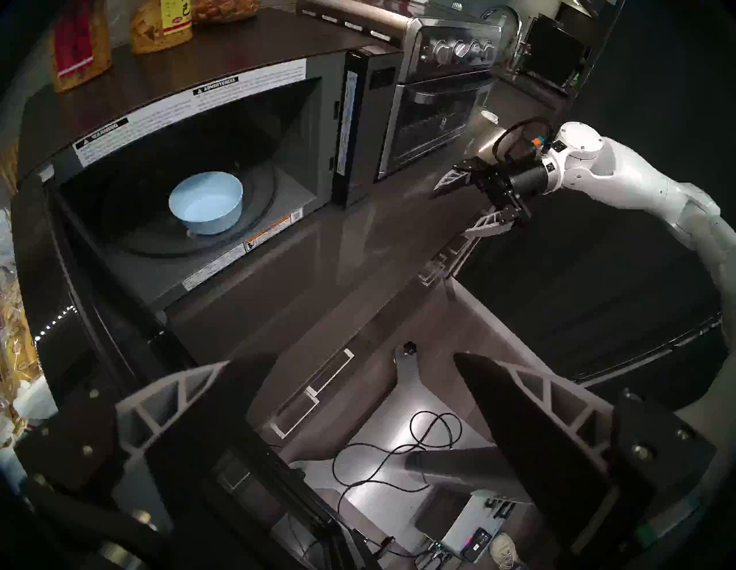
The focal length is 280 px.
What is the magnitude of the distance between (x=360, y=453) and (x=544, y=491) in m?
1.140

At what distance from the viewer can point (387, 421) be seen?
43.65 inches

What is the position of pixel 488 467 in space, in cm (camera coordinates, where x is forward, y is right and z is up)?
(55.5, 26.6, -40.0)

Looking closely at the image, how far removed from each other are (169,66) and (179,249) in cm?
26.6

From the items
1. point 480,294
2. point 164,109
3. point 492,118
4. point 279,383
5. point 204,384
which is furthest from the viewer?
point 480,294

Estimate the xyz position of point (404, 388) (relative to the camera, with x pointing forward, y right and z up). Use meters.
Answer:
(1.187, 0.166, -0.455)

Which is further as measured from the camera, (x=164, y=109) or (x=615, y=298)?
(x=615, y=298)

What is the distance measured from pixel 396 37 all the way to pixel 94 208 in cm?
61.4

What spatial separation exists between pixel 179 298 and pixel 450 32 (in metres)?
0.669

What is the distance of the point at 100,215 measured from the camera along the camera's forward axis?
42.1 centimetres

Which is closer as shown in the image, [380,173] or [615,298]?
[380,173]

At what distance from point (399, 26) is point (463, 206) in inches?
16.29

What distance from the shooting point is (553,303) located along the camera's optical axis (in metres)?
1.166

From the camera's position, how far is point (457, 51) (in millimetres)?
474

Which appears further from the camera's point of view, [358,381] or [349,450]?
[358,381]

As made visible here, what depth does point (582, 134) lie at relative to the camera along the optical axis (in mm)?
388

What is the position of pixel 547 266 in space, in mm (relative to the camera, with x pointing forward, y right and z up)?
(1086, 742, 70)

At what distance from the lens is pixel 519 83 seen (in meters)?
1.421

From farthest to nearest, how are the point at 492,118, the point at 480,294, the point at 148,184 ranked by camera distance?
the point at 480,294
the point at 492,118
the point at 148,184

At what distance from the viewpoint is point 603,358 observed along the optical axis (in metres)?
1.102

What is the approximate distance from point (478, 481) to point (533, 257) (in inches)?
35.16

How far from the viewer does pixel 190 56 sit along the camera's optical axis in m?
0.280

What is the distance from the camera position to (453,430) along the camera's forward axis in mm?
1123
